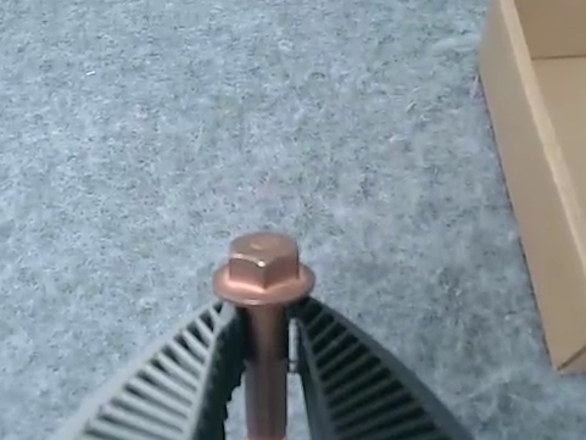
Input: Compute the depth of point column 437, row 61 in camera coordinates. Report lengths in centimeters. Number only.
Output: 26.9
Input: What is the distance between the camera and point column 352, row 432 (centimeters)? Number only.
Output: 8.2
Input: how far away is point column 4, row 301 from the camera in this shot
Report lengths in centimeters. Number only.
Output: 21.7
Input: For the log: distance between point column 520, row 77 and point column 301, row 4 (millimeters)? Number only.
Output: 141
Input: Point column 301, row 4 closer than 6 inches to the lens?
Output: No
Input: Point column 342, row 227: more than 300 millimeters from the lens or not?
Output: No
